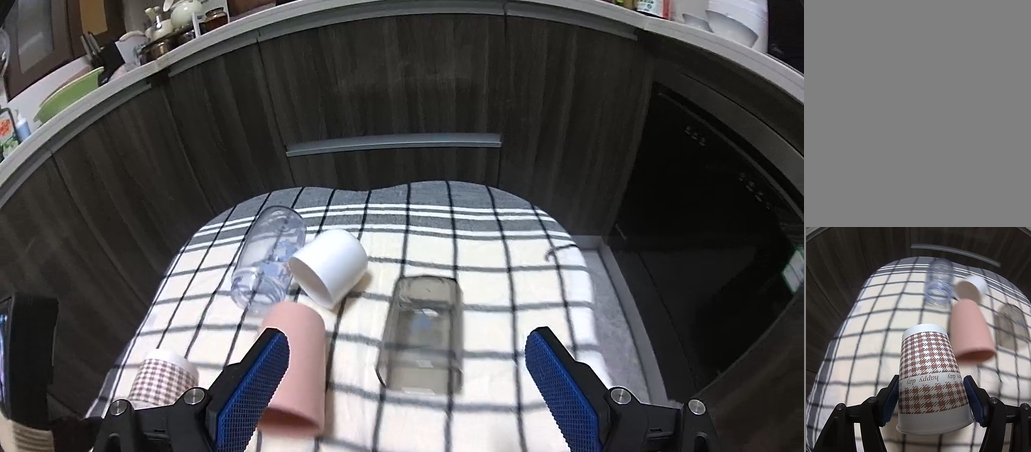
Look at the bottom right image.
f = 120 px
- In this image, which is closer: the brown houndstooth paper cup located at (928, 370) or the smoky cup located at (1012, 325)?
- The brown houndstooth paper cup is in front.
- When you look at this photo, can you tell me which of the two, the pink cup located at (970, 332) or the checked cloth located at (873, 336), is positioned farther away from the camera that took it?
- The more distant is the checked cloth.
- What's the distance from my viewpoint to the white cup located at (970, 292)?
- Somewhere near 22.1 cm.
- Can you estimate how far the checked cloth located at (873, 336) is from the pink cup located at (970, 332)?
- 18.0 cm or so.
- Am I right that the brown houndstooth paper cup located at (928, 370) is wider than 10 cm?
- No
